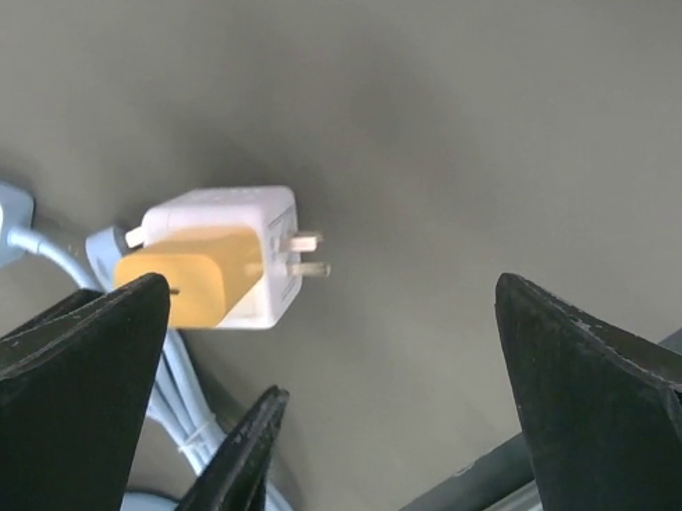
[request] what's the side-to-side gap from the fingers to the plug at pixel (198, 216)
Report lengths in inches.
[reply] Approximately 2 inches to the left.
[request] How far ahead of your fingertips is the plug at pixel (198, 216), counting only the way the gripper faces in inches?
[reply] 3 inches from the fingertips.
